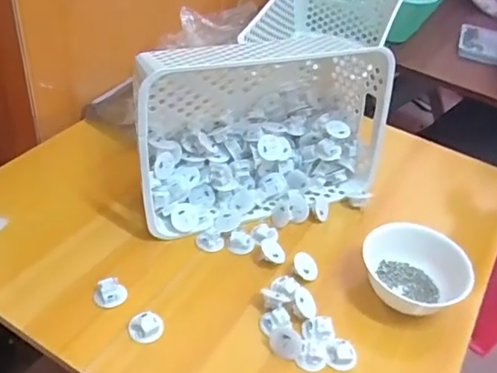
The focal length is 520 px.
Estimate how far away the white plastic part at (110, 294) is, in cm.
54.3
